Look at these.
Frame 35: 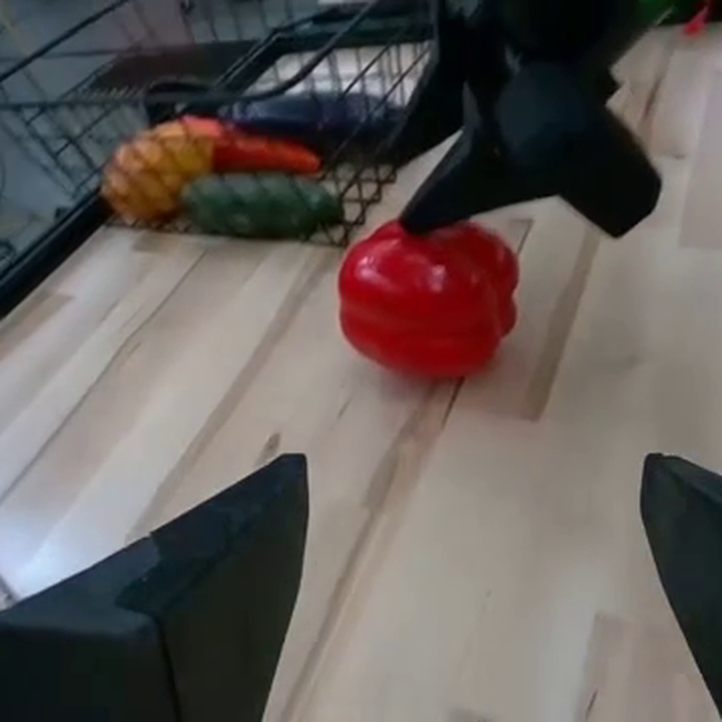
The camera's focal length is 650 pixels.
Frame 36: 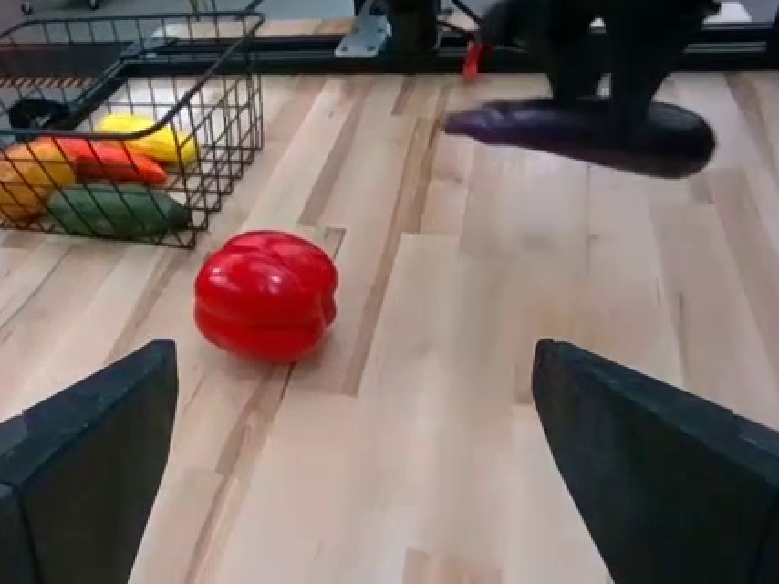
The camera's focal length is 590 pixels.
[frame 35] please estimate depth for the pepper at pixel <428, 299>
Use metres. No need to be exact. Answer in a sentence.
Seen from the camera, the pepper at pixel <428, 299> lies at a depth of 0.30 metres.

